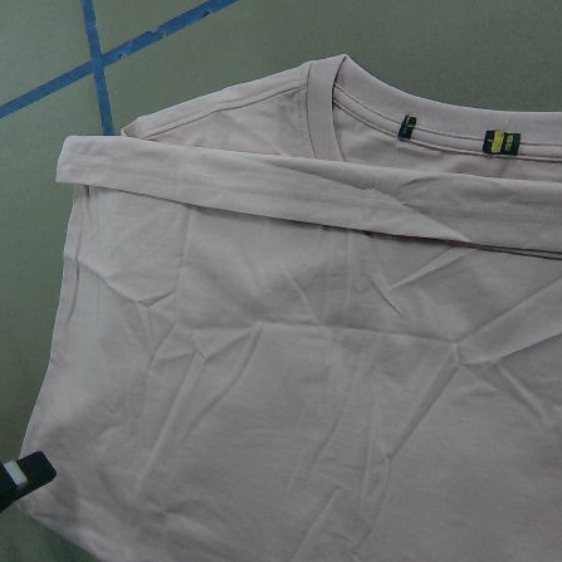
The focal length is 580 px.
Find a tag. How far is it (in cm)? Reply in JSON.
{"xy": [498, 143], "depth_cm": 30.3}
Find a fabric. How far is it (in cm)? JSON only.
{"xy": [347, 341], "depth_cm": 33.4}
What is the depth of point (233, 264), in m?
0.368
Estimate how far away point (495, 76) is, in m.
0.304
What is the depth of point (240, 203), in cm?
36.3
